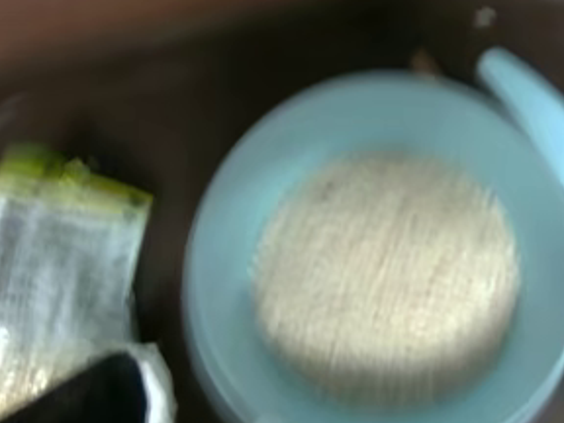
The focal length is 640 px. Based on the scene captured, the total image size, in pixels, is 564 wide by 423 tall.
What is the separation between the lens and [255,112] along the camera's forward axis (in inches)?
9.89

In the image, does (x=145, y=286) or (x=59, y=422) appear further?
(x=145, y=286)

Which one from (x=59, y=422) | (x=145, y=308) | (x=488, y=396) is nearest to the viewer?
(x=59, y=422)

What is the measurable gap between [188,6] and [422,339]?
0.160m

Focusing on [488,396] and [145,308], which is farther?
[145,308]

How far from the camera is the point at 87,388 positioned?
87mm

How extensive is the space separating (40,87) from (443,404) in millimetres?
191

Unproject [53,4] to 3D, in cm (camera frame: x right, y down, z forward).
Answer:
(-9.0, -8.4, 27.2)

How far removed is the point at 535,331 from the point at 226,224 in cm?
10.8

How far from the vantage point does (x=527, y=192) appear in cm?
20.8

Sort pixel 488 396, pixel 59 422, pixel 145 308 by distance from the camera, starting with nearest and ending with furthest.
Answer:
pixel 59 422, pixel 488 396, pixel 145 308

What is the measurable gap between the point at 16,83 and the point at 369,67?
135 mm

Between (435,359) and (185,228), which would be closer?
(435,359)

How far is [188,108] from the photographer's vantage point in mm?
254

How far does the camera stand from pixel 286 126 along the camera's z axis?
21.0 cm

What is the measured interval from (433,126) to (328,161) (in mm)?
40

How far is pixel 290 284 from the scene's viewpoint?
22.7 cm

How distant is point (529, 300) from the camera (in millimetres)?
212

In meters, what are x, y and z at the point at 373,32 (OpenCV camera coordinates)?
(0.037, -0.072, 0.251)

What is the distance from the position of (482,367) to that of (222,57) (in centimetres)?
15.3

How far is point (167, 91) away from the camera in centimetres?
25.7

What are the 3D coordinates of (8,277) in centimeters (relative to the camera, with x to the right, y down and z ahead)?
(-7.9, 1.9, 20.9)

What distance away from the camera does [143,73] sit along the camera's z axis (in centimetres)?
25.9
